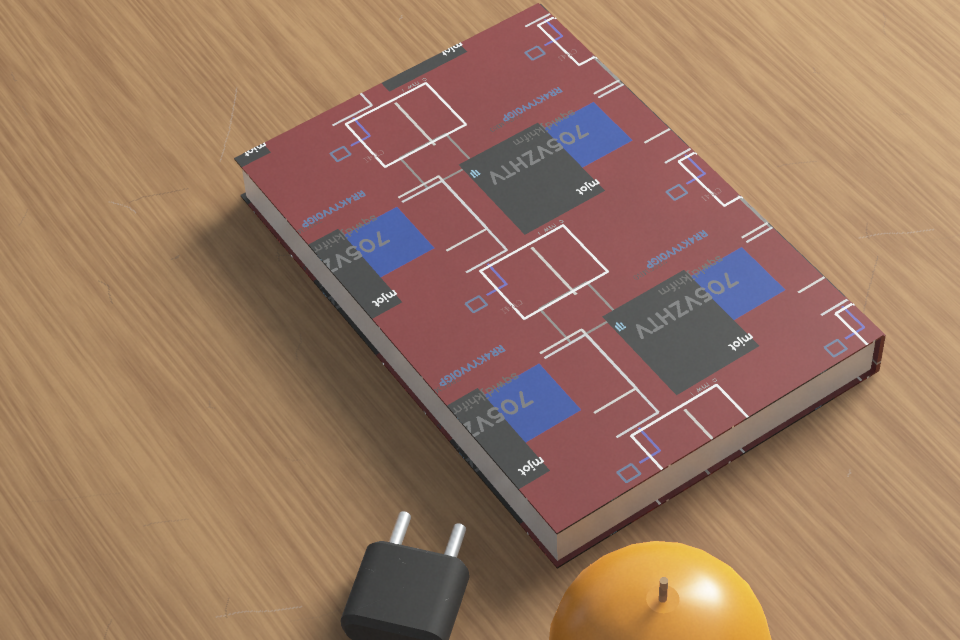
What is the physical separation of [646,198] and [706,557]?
0.177 m

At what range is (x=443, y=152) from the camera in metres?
0.840

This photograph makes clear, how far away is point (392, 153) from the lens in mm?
840

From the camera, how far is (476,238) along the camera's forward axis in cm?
81.3

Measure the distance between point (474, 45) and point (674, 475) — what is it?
0.670 ft

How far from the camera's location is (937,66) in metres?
0.889

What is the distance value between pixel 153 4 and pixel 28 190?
107 mm

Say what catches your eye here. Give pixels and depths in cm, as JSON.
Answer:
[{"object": "book", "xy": [557, 278], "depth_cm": 80.0}]

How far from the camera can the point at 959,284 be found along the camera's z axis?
821mm

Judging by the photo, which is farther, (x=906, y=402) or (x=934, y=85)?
(x=934, y=85)

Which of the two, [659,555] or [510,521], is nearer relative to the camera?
[659,555]

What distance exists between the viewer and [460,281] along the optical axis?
0.801m

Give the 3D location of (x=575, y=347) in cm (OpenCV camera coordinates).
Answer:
(3.3, 0.9, 78.1)

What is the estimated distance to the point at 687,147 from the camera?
837 millimetres

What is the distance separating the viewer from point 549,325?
31.00 inches

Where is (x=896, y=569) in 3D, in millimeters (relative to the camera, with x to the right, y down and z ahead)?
(136, 82, 747)

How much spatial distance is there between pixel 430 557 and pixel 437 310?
0.320 feet
